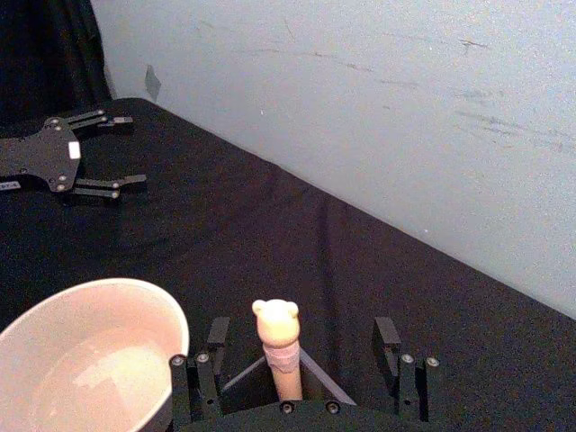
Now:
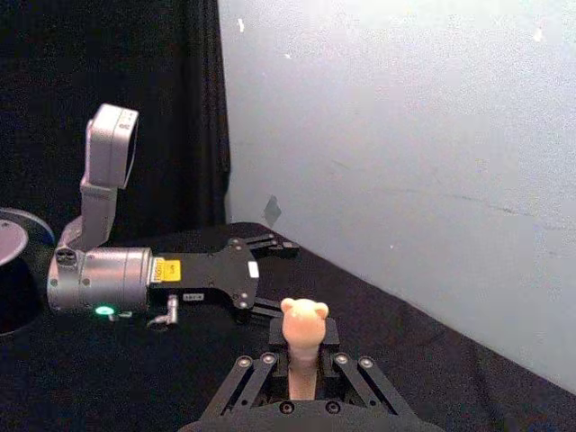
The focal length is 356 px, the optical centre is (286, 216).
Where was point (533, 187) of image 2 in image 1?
[371, 39]
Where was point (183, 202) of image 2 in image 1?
[53, 79]
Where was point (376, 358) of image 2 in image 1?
[236, 220]
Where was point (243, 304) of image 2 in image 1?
[60, 187]
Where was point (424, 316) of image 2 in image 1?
[291, 178]
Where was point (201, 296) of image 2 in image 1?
[15, 184]
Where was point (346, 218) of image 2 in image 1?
[219, 85]
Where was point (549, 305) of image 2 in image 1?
[383, 157]
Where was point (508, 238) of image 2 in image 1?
[353, 95]
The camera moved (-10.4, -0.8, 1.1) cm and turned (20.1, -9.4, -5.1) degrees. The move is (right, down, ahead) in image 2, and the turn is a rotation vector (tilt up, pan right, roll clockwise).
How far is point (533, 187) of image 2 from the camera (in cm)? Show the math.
Match in image 1: (371, 39)
Lens distortion: small
With the camera's turn undone = (371, 39) rotated by (-20.1, 9.4, 5.1) degrees = (434, 181)
Disparity in x = 434 - 533 = -99 px
Pixels from centre = 434 - 286 = 148 px
Depth = (focal length × move right - pixels from centre × move ahead) / disparity = (356 × (-10.4) - 148 × 1.1) / (-99) = (-3702.4 - 162.8) / (-99) = -3865.2 / (-99) = 39.0 cm
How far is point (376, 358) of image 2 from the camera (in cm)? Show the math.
Match in image 1: (236, 220)
Lens distortion: small
With the camera's turn undone = (236, 220) rotated by (-20.1, 9.4, 5.1) degrees = (288, 348)
Disparity in x = 288 - 376 = -88 px
Pixels from centre = 288 - 286 = 2 px
Depth = (focal length × move right - pixels from centre × move ahead) / disparity = (356 × (-10.4) - 2 × 1.1) / (-88) = (-3702.4 - 2.2) / (-88) = -3704.6 / (-88) = 42.1 cm
